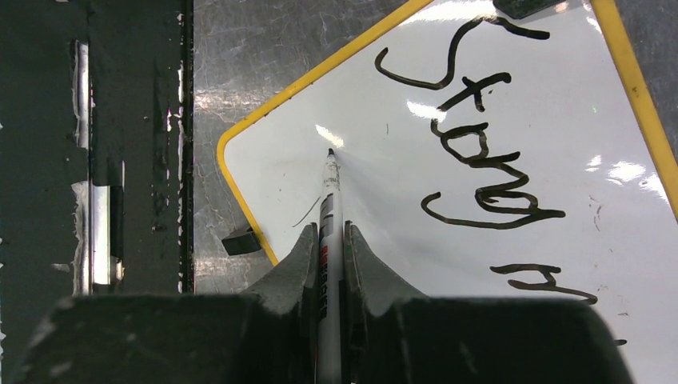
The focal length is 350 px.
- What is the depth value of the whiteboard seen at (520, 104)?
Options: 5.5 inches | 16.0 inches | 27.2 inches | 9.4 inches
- 5.5 inches
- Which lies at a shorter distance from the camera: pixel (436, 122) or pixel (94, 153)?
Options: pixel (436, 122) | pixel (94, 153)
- pixel (436, 122)
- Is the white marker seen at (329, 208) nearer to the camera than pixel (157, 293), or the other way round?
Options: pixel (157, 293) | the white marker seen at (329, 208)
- the white marker seen at (329, 208)
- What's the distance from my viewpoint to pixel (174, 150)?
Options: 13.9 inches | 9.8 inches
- 9.8 inches
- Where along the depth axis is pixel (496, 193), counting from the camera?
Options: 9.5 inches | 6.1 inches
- 6.1 inches
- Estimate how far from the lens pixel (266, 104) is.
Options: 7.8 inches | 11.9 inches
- 7.8 inches
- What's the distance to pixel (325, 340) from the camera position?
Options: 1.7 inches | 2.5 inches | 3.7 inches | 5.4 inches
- 3.7 inches
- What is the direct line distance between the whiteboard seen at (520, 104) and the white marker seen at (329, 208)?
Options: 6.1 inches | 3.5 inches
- 3.5 inches
